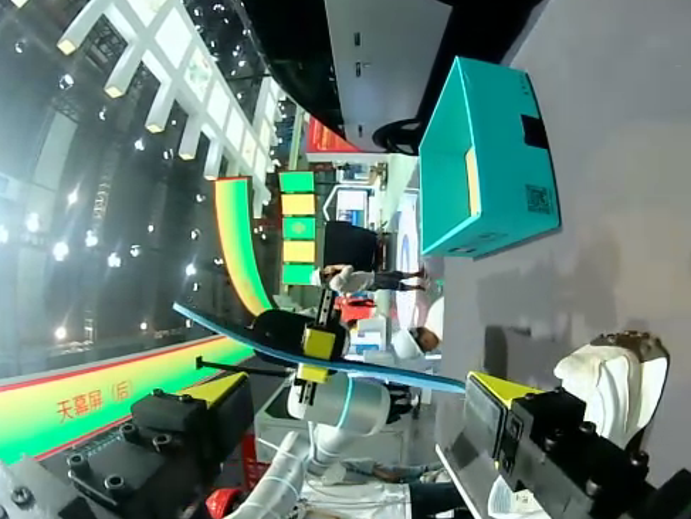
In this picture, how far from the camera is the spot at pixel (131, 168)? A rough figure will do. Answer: About 468 centimetres
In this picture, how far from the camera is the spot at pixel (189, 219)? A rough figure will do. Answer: About 646 centimetres
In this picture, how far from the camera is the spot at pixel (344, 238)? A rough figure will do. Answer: About 644 centimetres
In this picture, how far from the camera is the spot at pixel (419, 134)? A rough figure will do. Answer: About 329 centimetres
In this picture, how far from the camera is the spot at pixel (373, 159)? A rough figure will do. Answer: About 696 centimetres
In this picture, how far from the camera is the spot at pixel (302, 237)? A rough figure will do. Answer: About 742 centimetres
